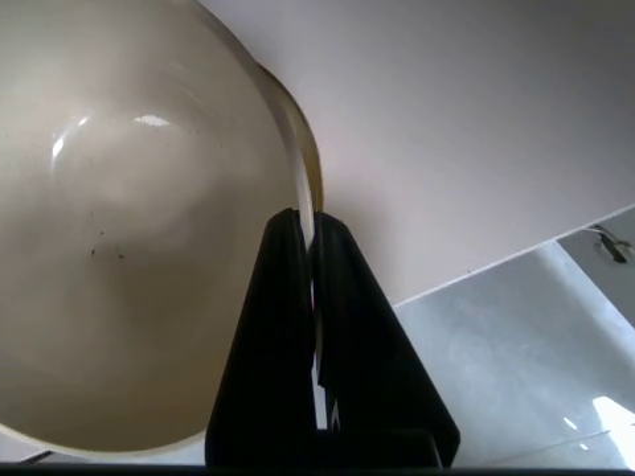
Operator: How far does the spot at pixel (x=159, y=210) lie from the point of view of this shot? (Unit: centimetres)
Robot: 18 cm
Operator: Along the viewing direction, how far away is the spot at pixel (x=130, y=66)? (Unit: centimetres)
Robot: 16 cm
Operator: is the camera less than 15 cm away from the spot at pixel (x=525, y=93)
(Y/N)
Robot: N
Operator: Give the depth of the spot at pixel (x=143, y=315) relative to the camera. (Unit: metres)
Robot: 0.18 m
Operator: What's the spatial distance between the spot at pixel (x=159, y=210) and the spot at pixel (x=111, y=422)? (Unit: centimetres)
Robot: 9 cm
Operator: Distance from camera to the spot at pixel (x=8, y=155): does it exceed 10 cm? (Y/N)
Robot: Y
